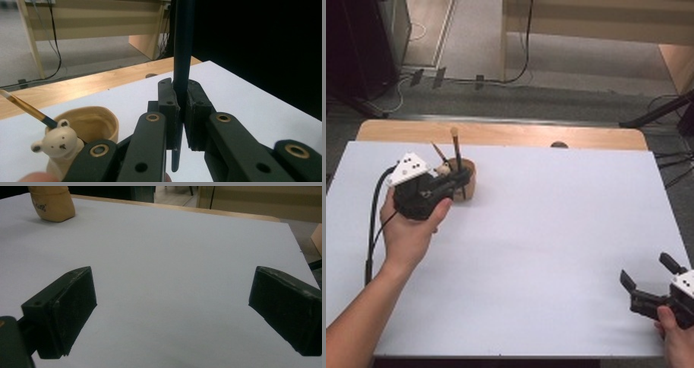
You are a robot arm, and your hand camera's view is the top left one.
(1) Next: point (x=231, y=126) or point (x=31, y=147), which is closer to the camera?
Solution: point (x=231, y=126)
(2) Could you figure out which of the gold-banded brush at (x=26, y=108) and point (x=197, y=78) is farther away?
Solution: point (x=197, y=78)
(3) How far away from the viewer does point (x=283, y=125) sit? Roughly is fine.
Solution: 15 inches
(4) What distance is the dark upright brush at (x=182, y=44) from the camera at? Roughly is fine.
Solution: 3 inches
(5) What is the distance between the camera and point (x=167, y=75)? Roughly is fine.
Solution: 18 inches
